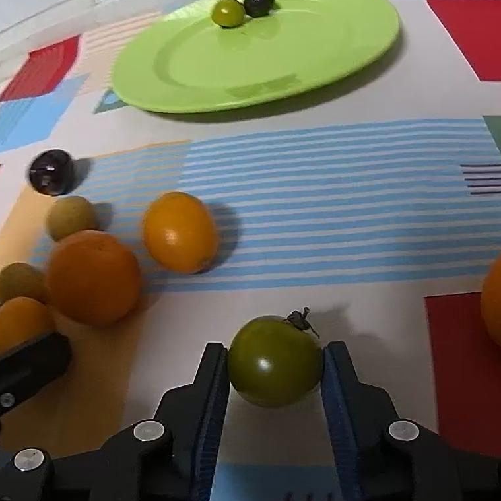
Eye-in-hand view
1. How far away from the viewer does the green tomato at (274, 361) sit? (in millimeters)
Roughly 109 mm
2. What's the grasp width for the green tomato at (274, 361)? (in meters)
Roughly 0.027 m
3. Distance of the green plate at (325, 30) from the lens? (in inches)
Roughly 10.9 in
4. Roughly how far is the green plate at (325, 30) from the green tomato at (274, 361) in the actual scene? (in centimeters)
Roughly 26.0 cm
